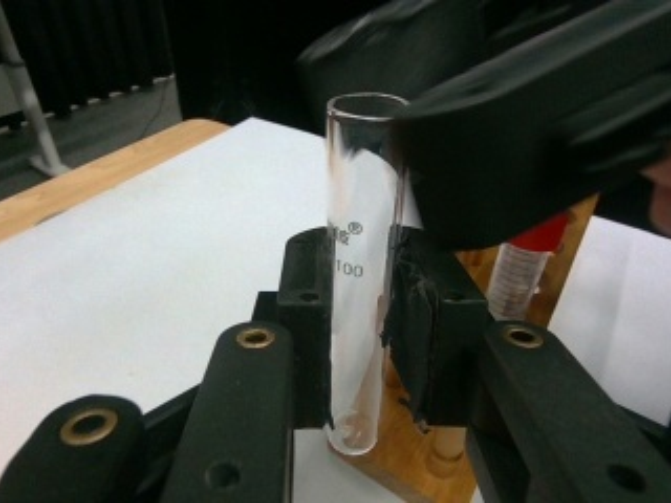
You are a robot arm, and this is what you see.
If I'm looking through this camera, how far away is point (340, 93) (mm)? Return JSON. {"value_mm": 100}
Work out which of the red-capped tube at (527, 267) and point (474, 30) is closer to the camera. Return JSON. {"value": "point (474, 30)"}
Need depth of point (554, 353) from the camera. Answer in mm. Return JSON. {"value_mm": 67}
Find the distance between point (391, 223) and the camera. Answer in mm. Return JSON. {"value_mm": 77}
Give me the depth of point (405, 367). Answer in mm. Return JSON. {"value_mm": 85}
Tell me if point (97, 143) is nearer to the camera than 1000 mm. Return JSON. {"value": false}
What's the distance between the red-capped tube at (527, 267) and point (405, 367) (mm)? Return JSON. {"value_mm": 97}
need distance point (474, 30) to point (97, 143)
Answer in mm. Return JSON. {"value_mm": 2056}
